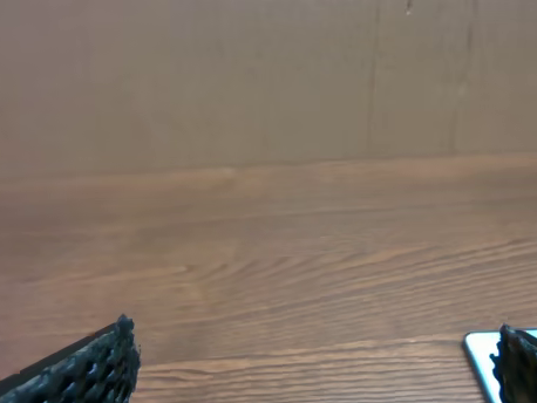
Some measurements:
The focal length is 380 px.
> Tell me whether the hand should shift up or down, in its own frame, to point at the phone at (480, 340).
down
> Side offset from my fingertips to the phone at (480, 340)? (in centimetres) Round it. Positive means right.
13
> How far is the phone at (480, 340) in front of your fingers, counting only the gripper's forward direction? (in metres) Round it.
0.15
